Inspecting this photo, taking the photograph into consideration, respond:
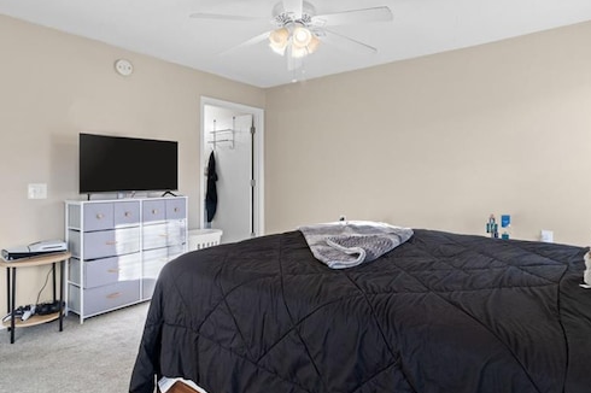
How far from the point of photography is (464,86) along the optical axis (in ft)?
11.3

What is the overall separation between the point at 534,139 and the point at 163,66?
3786 millimetres

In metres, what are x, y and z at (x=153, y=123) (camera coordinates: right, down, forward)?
(-1.52, -0.79, 3.90)

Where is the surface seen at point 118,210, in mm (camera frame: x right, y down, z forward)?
(-1575, 116, 3302)

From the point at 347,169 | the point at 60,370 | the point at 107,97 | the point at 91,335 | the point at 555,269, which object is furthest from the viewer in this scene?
the point at 347,169

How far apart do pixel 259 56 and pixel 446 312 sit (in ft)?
11.1

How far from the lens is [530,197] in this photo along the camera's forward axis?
316 centimetres

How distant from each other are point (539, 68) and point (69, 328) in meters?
4.50

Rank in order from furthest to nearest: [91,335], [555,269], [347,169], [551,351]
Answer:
[347,169] → [91,335] → [555,269] → [551,351]

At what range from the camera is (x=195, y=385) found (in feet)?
5.29

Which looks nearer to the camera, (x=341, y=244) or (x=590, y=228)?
(x=341, y=244)

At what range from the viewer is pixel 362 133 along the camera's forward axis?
4178 millimetres

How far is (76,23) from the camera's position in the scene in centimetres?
302

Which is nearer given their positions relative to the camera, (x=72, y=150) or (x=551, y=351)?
(x=551, y=351)

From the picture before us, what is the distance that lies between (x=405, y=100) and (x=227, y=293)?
313 cm

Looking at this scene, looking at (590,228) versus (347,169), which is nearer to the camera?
(590,228)

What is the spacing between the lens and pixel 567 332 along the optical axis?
910 mm

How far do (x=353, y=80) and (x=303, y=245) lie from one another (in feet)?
9.31

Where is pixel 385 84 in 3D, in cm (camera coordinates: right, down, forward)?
(102, -127, 397)

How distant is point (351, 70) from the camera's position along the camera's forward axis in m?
4.20

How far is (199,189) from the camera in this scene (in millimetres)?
4373

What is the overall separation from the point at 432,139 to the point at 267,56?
1958 mm

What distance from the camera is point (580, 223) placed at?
294 cm
